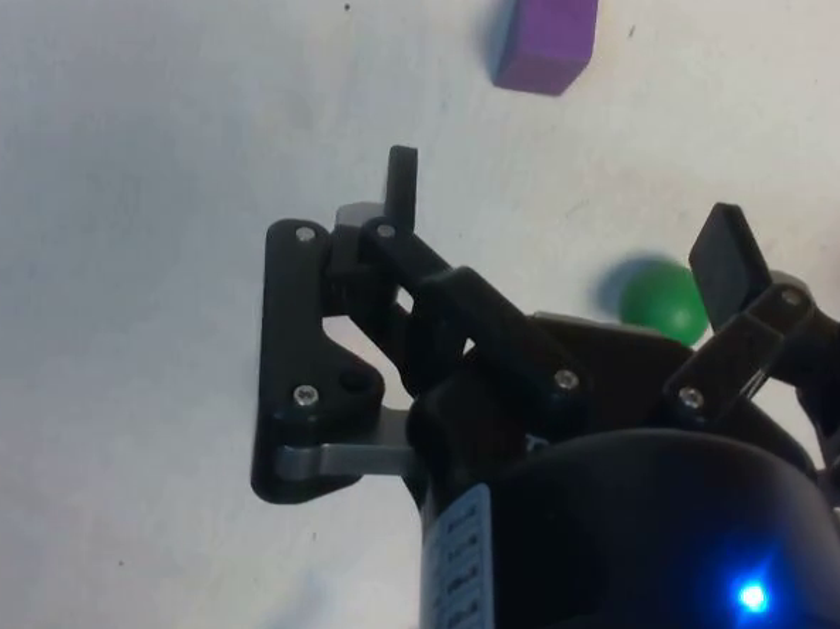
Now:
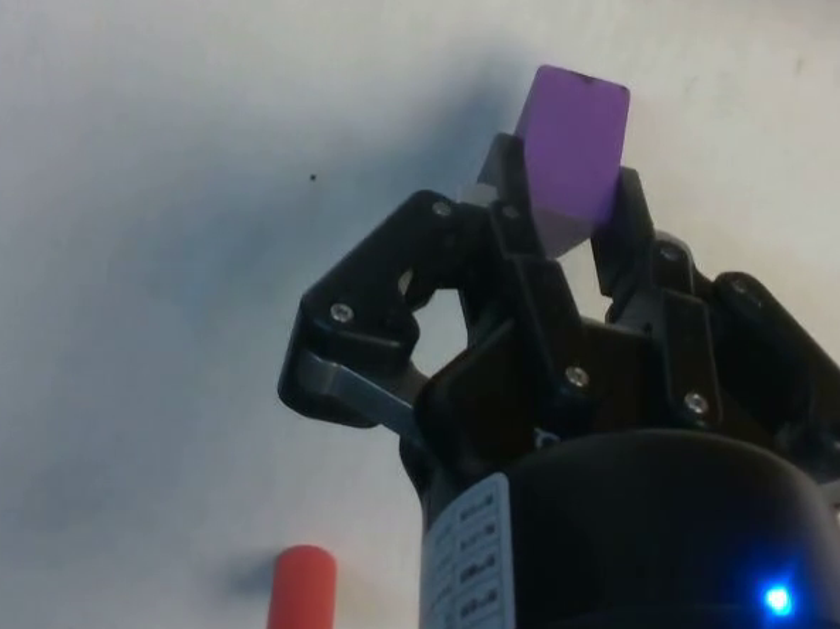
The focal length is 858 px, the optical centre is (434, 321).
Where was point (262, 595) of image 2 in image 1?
hidden
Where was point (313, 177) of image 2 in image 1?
[348, 8]
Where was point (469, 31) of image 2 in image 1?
out of view
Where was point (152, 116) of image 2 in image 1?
out of view
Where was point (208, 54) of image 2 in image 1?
out of view
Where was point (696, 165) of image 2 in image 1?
[693, 0]
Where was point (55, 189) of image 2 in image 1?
[119, 15]
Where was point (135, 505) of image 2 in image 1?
[190, 306]
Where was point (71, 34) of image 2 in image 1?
out of view
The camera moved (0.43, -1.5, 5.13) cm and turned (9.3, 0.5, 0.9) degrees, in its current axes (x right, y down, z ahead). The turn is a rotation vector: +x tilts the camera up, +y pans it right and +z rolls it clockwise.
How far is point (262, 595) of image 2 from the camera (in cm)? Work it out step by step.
Same point in image 1: hidden, so can't triangulate
Estimated depth ≈ 41.5 cm
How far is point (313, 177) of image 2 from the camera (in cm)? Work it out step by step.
Same point in image 1: (348, 8)
Lens distortion: small
With the camera's turn undone = (348, 8) rotated by (-9.3, -0.5, -0.9) degrees = (341, 159)
Shift in x = 341 − 313 = 28 px
Pixels from centre = 341 − 434 = -93 px
Depth = (focal length × move right − pixels from centre × move ahead) ÷ shift = (858 × 0.43 − (-93) × 5.13) ÷ 28 = (368.94 − (-477.09)) ÷ 28 = 846.03 ÷ 28 = 30.2 cm
